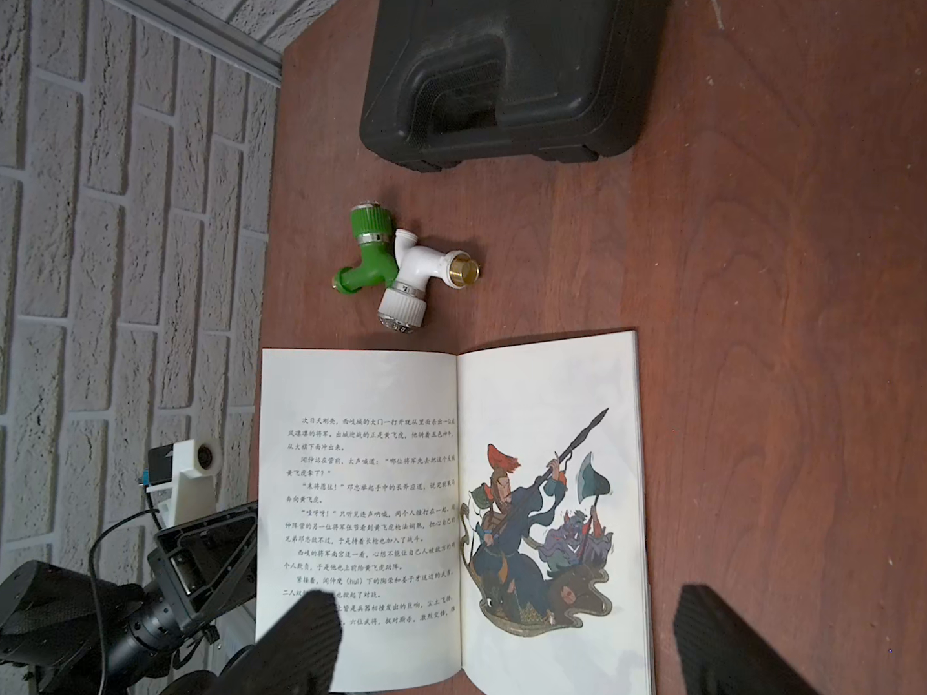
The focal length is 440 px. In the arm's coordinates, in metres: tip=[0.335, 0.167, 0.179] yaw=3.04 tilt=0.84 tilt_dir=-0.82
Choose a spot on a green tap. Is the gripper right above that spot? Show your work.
Green tap: at (369, 216)
Going straight down, the gripper lands at: (728, 486)
Error right in the picture ≈ -0.304 m
Error up in the picture ≈ 0.198 m
Picture right, in the arm's axes = (cos(yaw), sin(yaw)) = (cos(3.04), sin(3.04)) = (-0.995, 0.101)
Picture up, in the arm's axes = (-sin(yaw), cos(yaw)) = (-0.101, -0.995)
Move = error right × picture right + error up × picture up = -0.304 × (-0.995, 0.101) + 0.198 × (-0.101, -0.995) = (0.282, -0.228) m
New position = tip + move = (0.335, 0.167) + (0.282, -0.228) = (0.617, -0.061) m
Distance to move = √(0.282² + (-0.228)²) = 0.363 m
Lined up (within 0.02 m)? 0.363 ≥ 0.02, so no
